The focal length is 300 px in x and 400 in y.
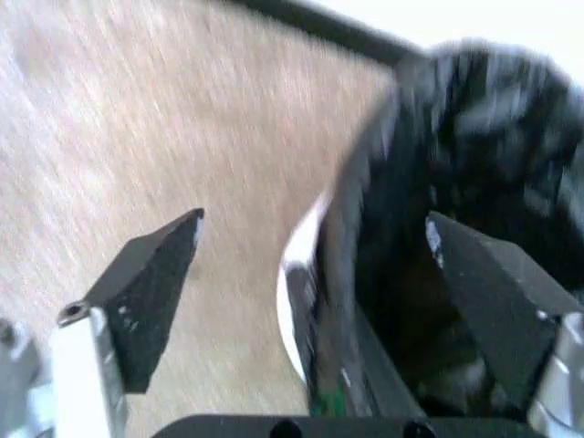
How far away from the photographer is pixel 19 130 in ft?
1.114

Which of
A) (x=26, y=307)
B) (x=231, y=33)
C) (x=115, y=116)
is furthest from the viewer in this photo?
(x=231, y=33)

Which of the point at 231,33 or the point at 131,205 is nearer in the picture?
the point at 131,205

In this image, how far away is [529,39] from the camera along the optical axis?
1.466 feet

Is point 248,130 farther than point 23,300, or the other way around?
point 248,130

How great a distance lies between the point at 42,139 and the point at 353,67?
0.441 meters

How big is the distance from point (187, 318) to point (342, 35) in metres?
0.396

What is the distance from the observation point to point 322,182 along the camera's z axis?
44.3cm

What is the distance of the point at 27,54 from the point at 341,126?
416mm

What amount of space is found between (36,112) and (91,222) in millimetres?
118

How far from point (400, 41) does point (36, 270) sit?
0.552m

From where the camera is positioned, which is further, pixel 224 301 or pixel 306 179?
pixel 306 179

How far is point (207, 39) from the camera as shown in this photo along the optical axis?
1.395 ft

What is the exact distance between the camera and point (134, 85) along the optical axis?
1.267 feet

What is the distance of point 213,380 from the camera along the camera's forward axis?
14.12 inches

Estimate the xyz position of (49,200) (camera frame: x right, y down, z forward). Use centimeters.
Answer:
(-27.8, -1.8, 33.8)

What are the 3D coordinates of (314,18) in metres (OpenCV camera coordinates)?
(0.037, -0.236, 0.459)

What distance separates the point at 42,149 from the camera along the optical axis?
0.344 meters

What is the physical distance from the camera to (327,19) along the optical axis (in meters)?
0.460

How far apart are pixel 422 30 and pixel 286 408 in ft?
1.518

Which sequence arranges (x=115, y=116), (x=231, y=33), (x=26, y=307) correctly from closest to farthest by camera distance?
1. (x=26, y=307)
2. (x=115, y=116)
3. (x=231, y=33)

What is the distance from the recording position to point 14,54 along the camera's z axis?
350 mm

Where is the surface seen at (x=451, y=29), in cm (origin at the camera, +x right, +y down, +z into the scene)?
(24.6, -22.0, 45.1)
